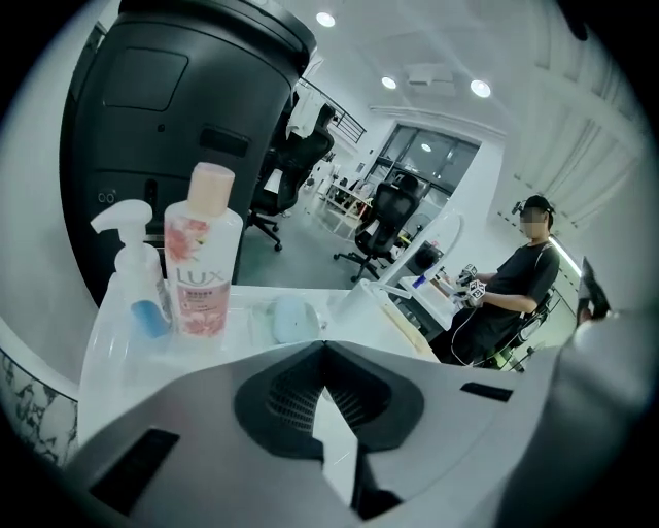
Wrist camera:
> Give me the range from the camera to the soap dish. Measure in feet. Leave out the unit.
0.8
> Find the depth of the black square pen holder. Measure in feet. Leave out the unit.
Not in this picture
